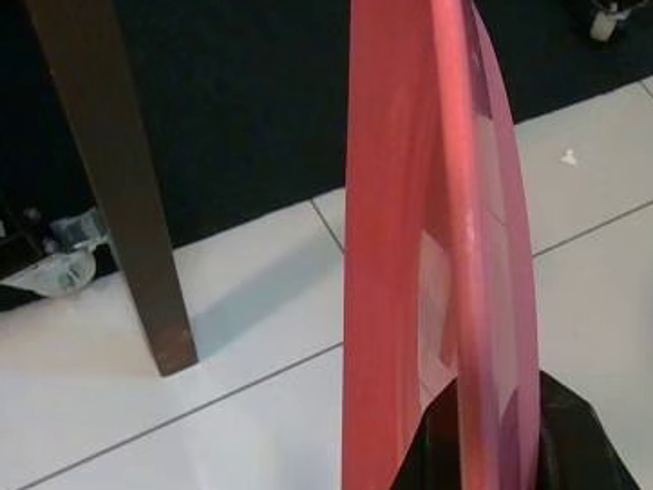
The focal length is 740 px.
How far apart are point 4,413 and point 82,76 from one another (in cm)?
44.4

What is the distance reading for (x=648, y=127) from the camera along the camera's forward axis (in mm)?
1000

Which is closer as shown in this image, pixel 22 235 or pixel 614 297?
pixel 22 235

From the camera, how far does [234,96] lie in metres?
0.966

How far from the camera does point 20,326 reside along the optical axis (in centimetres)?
78.9

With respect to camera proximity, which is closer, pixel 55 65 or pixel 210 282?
pixel 55 65

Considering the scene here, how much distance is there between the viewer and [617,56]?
106.2 cm

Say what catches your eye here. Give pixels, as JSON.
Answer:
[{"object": "red plate", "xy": [425, 187]}]

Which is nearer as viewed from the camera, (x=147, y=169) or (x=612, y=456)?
(x=612, y=456)

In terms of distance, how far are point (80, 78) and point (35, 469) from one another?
441 mm

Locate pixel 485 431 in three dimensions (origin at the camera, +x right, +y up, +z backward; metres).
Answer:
(0.014, -0.017, -0.063)

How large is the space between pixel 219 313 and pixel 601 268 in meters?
0.462

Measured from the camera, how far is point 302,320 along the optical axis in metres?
0.807

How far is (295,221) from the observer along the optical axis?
881 mm

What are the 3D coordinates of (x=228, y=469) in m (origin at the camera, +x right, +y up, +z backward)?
(-0.095, -0.222, -0.716)

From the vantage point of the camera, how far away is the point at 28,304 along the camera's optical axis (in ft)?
2.635

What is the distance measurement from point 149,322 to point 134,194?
0.586 ft

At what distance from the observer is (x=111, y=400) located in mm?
749
